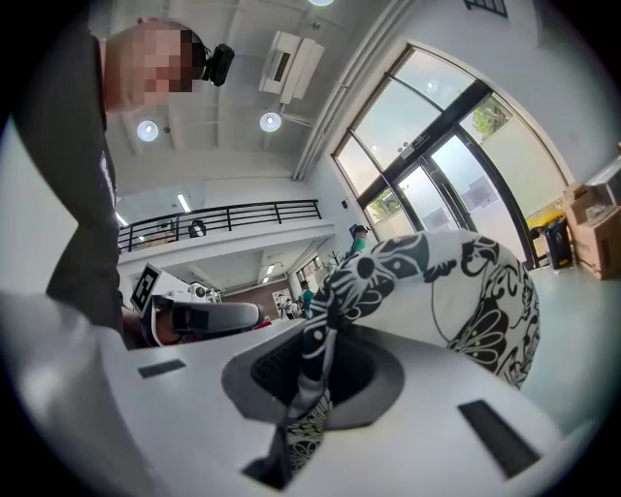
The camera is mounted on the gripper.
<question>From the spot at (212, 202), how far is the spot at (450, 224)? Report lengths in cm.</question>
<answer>512.2 centimeters.</answer>
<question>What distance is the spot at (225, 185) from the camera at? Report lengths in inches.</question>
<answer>141.8 inches.</answer>
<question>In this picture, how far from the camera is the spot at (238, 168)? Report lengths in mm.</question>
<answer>3846 millimeters.</answer>
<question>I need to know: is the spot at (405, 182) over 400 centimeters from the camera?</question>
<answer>No.</answer>
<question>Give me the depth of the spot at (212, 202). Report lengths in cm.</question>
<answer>327.1 centimeters.</answer>
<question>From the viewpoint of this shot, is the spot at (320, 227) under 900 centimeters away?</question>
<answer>Yes.</answer>
